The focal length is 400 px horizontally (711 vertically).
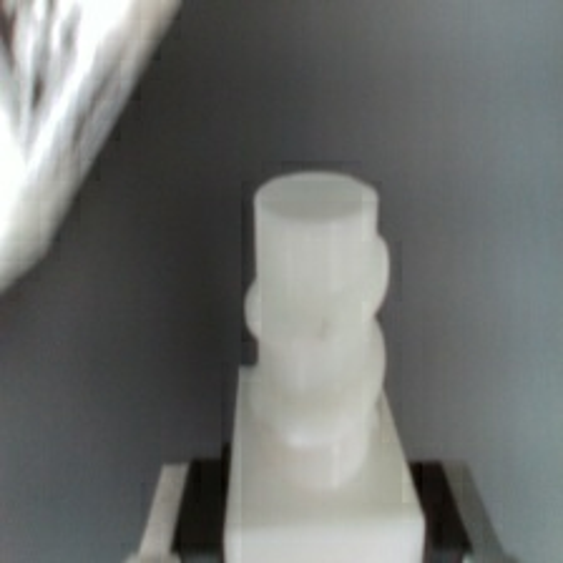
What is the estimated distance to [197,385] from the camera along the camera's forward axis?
14.4 cm

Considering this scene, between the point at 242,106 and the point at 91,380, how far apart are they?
0.08m

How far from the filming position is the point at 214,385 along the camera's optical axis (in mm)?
145

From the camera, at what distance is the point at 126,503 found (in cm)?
14.9

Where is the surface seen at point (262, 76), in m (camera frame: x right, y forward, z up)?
(-0.008, 0.131, 0.037)

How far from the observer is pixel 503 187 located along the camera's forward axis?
0.14 meters

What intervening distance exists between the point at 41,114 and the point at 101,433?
0.07 m

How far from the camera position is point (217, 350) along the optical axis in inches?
5.63

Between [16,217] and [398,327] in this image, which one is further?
[398,327]

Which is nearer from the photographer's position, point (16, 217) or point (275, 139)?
point (16, 217)

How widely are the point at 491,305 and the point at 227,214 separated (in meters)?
0.10

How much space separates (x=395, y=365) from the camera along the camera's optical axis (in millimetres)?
147

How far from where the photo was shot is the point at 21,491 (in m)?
0.15

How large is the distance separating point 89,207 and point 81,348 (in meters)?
0.03

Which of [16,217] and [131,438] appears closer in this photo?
[16,217]

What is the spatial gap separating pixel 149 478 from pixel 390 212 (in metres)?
0.10

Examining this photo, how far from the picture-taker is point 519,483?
0.16 metres

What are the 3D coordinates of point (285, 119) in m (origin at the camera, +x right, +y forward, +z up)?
(0.000, 0.133, 0.030)

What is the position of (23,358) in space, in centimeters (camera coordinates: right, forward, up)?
(-9.2, 14.0, -1.6)

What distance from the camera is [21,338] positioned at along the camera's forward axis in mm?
139
